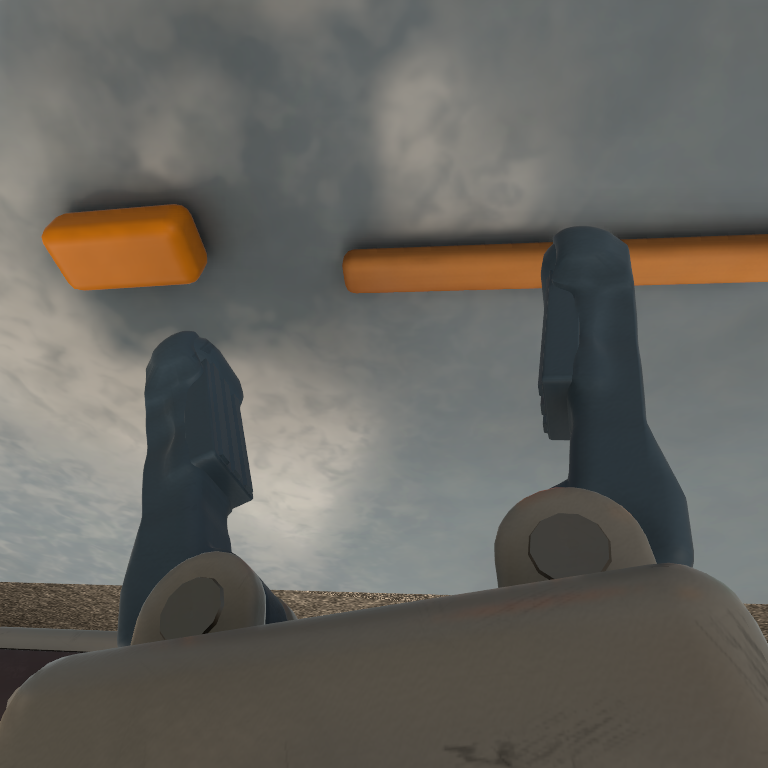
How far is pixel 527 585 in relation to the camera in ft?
0.161

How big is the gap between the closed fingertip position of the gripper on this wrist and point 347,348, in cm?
32.8

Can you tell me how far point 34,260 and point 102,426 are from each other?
0.654 ft

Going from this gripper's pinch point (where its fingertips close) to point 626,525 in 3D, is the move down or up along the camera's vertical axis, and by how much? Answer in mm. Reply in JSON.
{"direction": "down", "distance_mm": 32}

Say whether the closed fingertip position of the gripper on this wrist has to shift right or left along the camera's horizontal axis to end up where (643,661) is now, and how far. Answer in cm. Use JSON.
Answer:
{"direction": "right", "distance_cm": 2.1}

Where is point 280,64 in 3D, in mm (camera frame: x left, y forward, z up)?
(58, 299, 180)

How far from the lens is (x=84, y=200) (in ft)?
1.203

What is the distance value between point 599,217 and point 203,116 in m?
0.259

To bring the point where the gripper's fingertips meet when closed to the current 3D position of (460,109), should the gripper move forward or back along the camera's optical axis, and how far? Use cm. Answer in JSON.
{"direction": "forward", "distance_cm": 18.8}

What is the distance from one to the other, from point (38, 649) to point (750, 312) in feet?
1.793

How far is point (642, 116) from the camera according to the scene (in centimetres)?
30.6

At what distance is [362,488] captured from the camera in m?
0.598

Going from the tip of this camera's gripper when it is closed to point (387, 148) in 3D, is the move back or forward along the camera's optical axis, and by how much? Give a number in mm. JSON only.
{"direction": "forward", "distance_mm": 206}

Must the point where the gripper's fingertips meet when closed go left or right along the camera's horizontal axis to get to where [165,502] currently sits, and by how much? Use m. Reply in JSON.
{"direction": "left", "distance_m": 0.036}

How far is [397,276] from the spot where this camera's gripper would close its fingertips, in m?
0.254

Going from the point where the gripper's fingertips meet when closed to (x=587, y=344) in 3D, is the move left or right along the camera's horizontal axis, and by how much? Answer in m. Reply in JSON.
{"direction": "right", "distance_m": 0.035}

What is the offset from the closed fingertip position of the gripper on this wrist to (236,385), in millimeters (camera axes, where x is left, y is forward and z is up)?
(33, 3, -15)

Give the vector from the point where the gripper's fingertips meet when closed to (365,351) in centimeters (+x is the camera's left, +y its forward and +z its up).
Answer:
(1.4, 32.8, 1.3)

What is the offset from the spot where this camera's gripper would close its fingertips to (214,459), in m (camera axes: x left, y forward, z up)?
(0.029, -0.027, -0.028)

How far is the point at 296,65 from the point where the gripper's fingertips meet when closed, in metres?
0.246
